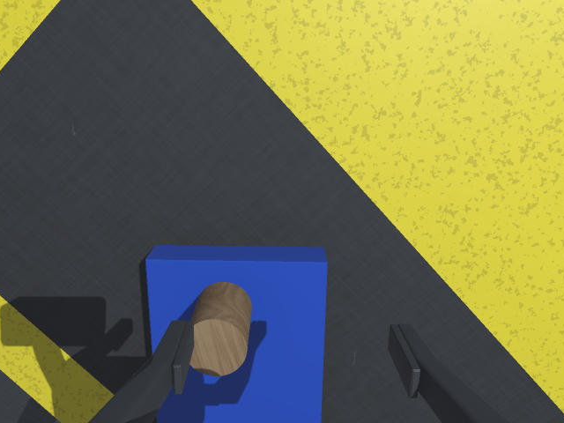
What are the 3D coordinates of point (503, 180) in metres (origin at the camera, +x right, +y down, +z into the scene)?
(0.131, -0.019, 0.293)

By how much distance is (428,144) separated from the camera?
0.29 metres

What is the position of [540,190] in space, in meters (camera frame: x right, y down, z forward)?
(0.153, -0.012, 0.294)

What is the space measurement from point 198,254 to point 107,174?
0.245 feet

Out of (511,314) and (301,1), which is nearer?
(301,1)

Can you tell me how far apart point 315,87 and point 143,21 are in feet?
0.34

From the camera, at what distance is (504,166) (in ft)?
0.95

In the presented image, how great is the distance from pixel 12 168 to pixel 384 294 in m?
0.25

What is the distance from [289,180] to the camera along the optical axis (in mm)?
292

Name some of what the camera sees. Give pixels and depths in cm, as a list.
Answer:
- box [274,337]: 29.2 cm
- cylinder [220,329]: 24.0 cm

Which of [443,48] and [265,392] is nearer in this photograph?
[443,48]

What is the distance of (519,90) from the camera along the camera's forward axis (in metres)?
0.28

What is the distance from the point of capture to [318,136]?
11.20 inches

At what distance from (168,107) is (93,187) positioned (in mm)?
69

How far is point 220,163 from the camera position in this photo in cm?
28.8

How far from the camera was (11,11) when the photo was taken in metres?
0.26

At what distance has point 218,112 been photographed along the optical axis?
28.0cm
